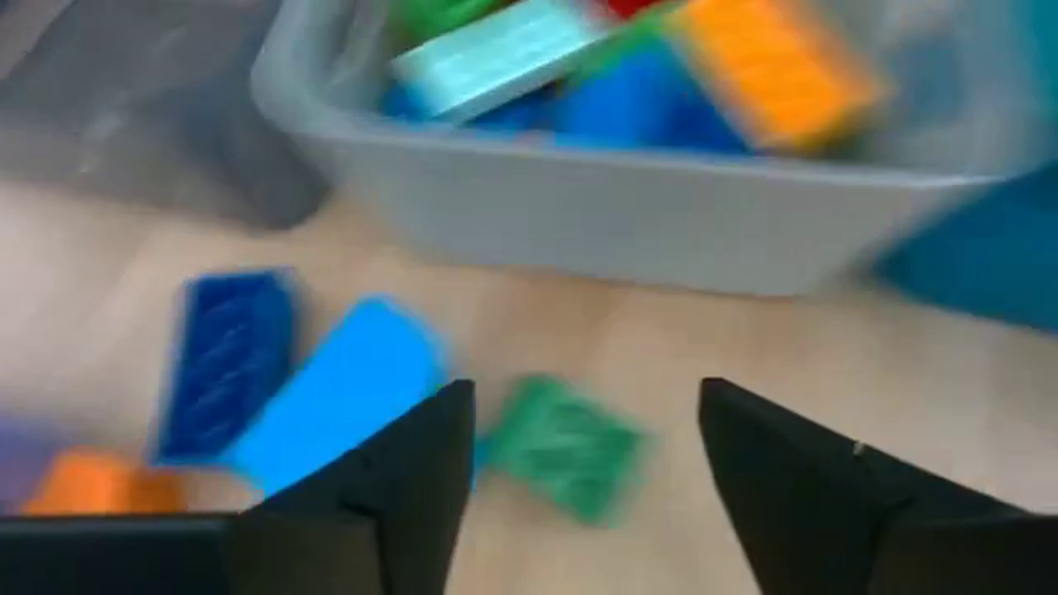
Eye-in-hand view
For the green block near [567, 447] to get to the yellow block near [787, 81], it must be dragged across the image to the right.
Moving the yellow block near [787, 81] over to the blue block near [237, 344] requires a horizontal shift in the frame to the left.
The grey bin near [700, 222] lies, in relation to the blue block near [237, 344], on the right side of it in the image.
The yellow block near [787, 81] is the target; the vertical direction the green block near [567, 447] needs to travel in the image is up.
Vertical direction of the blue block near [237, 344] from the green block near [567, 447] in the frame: up
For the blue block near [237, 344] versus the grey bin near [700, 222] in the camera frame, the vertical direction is down.
